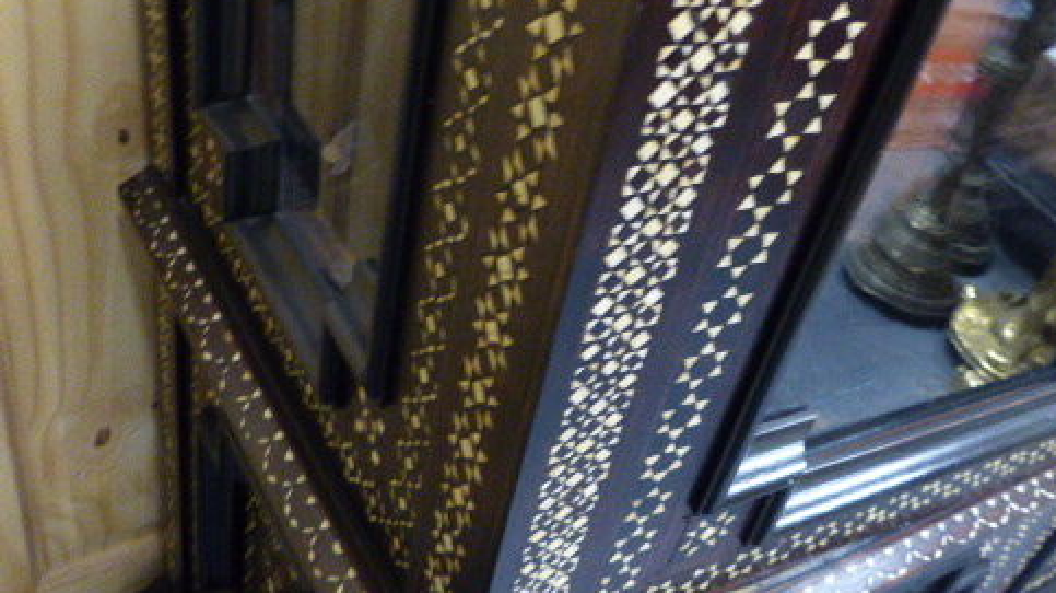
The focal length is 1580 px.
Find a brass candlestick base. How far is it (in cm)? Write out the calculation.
Pixel: (925, 250)
Endpoints: (873, 298), (984, 191)
Size in pixels = sqrt((984 - 873)^2 + (298 - 191)^2) = 154 px
True size ≈ 13.0 cm
Distance from the camera = focal length * true size / size in pixels = 1580 * 13.0 / 154 = 133.4 cm
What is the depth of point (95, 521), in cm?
165.8
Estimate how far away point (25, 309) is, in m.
1.411
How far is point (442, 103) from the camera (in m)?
0.969
